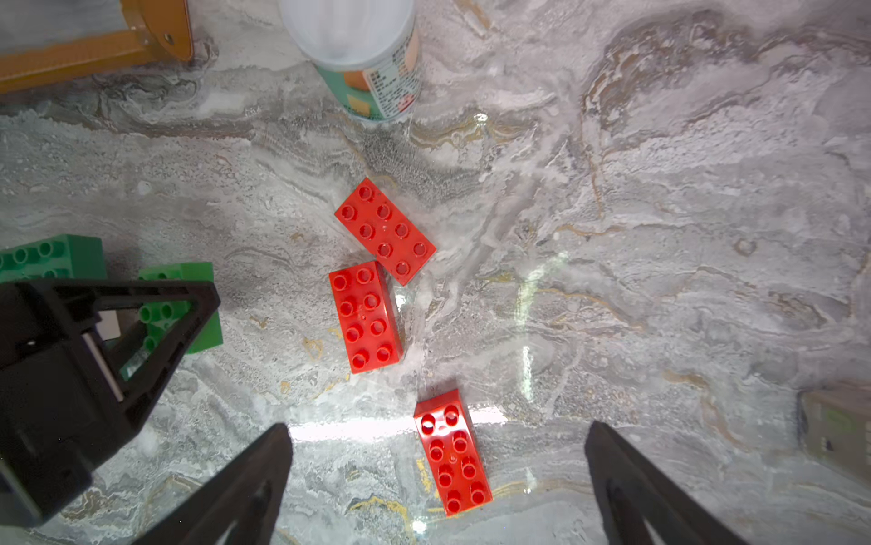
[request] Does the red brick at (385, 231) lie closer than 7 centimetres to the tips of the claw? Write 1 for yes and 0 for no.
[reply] 0
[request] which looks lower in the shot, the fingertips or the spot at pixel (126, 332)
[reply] the fingertips
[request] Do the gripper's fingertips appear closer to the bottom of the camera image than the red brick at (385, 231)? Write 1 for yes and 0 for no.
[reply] 1
